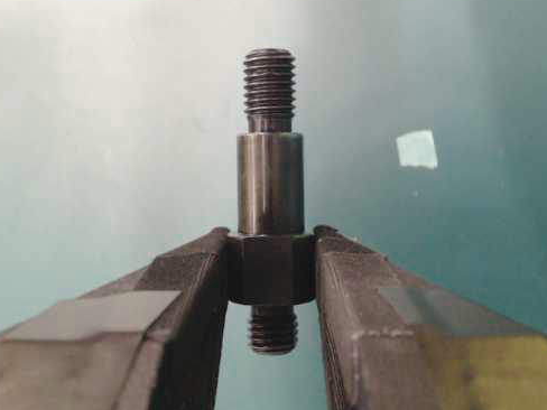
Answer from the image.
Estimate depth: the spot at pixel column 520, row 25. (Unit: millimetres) 237
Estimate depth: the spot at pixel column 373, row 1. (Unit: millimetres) 249
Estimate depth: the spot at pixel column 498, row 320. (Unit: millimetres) 96
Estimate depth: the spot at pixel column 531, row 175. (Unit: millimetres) 217
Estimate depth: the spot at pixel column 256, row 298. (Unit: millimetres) 144
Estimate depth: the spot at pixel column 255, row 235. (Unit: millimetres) 145
